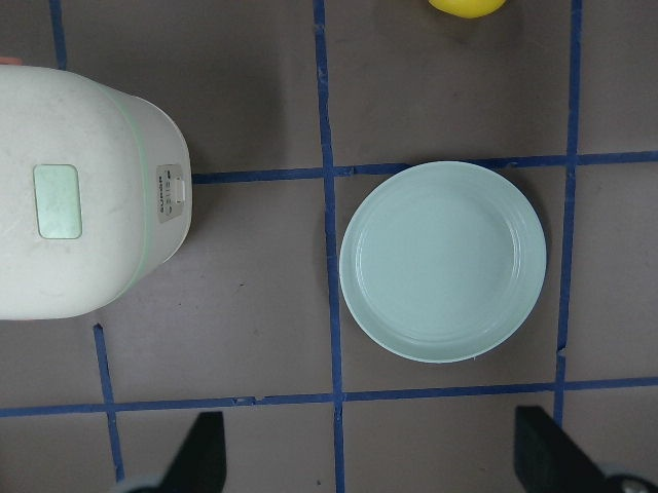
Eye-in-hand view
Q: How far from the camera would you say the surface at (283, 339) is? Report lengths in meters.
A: 0.504 m from the camera.
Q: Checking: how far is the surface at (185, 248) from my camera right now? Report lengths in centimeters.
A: Estimated at 48.4 cm.
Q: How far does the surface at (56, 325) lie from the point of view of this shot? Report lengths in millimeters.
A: 497 mm, roughly.
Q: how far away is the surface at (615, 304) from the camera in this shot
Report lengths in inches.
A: Looks like 19.7 in.
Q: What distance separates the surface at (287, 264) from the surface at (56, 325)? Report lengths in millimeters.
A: Looks like 252 mm.
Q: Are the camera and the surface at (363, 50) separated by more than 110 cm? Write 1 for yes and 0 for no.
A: 0
